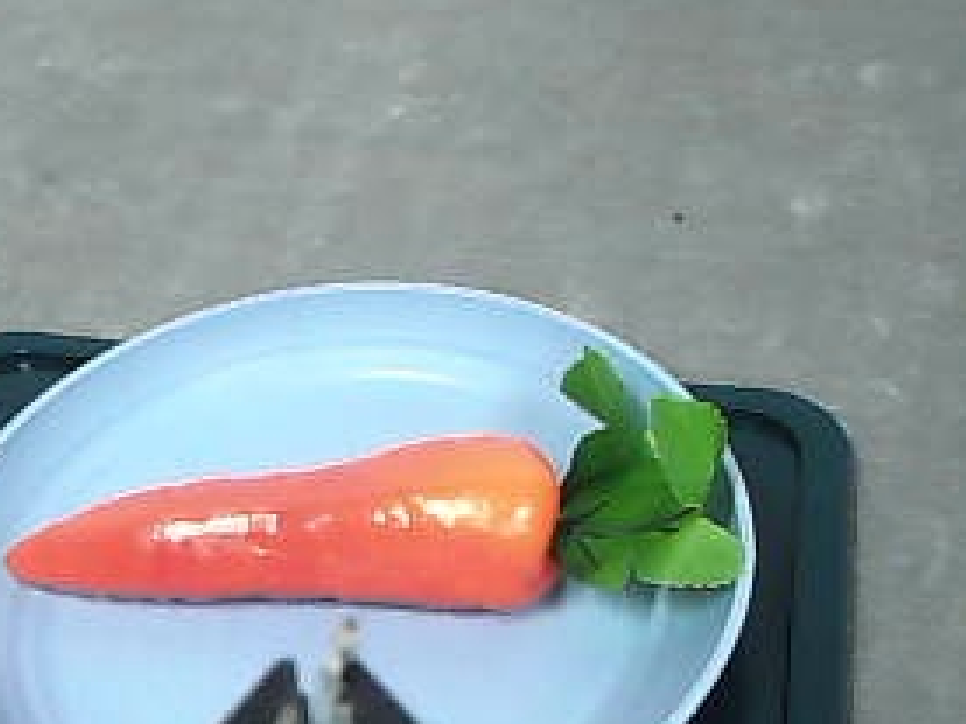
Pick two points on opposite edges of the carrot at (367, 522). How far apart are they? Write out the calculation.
True size ≈ 12.8 cm
Opposite edges: (47, 522), (558, 522)
Apparent size = 558 - 47 = 511 px
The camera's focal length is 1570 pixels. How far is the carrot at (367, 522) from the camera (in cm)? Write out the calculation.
Distance from the camera = focal length · true size / apparent size = 1570 · 12.8 / 511 = 39.3 cm
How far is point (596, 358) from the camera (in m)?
0.390
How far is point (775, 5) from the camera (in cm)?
60.6
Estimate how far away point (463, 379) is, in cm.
43.6
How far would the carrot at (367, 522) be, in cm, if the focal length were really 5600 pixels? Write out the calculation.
Distance from the camera = focal length · true size / apparent size = 5600 · 12.8 / 511 = 140.3 cm
